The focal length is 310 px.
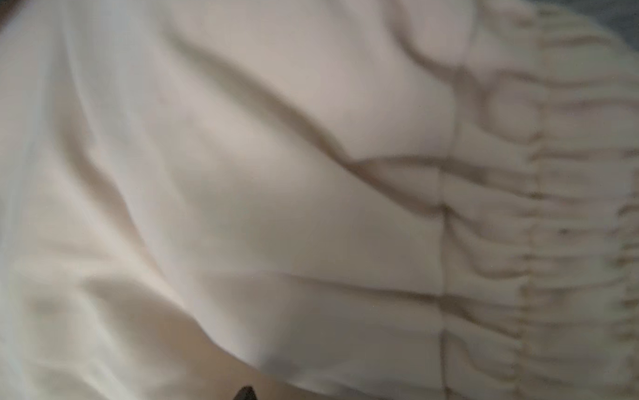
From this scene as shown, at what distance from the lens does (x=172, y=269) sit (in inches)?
3.77

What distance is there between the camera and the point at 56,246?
0.360 ft

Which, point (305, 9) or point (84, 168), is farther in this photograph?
point (84, 168)

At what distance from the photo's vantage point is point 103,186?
103mm

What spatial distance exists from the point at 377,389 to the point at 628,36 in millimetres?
101

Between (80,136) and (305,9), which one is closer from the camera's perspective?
(305,9)

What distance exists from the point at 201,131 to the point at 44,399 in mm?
119

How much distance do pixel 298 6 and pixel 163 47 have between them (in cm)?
3.7

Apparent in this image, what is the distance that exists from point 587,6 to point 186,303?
5.05 inches

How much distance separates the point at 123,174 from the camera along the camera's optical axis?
9.4 cm

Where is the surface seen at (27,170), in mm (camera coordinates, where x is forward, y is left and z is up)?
(110, 97, 9)

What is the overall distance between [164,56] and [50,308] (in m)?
0.096

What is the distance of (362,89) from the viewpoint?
0.070 m

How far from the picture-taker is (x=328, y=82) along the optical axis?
71 millimetres

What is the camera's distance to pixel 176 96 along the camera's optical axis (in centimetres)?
8.4

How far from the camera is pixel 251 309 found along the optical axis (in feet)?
0.296

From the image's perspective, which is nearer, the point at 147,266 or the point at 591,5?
the point at 591,5

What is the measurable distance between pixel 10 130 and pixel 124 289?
66 mm

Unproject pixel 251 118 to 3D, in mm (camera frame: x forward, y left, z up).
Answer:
(79, 16, 18)

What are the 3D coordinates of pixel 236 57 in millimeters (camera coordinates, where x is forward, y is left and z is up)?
(77, 19, 31)

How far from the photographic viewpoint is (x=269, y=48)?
0.074m
